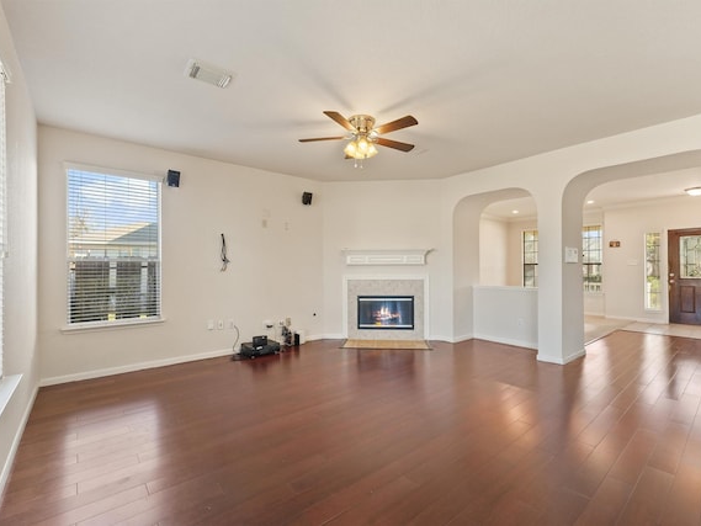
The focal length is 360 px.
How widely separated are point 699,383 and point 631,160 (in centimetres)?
239

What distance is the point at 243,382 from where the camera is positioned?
3766 mm

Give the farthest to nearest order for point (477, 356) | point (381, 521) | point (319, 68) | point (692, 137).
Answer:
point (477, 356) > point (692, 137) > point (319, 68) > point (381, 521)

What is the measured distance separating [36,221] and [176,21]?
8.74 ft

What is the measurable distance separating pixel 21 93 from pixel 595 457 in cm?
464

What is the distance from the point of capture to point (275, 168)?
202 inches

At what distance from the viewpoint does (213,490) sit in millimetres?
1968

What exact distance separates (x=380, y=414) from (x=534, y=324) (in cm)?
333

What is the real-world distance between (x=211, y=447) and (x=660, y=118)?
4.82 m

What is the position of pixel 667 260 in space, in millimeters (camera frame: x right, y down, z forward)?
(6570, -51, 7171)

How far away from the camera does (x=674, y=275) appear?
7136mm

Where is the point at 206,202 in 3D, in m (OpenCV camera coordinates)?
(-1.89, -0.80, 4.74)

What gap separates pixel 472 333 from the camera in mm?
5843

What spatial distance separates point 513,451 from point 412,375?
5.47 ft

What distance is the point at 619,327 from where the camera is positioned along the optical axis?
6.76 m

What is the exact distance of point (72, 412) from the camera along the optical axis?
3.06 meters

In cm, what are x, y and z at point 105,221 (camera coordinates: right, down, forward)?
(-273, -47, 405)

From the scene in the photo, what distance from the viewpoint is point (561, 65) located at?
2.49 meters

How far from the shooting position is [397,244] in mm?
5772

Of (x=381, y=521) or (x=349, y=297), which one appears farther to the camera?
(x=349, y=297)

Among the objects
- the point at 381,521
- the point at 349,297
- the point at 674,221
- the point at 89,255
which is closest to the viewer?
the point at 381,521

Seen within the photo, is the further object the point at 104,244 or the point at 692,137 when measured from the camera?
the point at 104,244
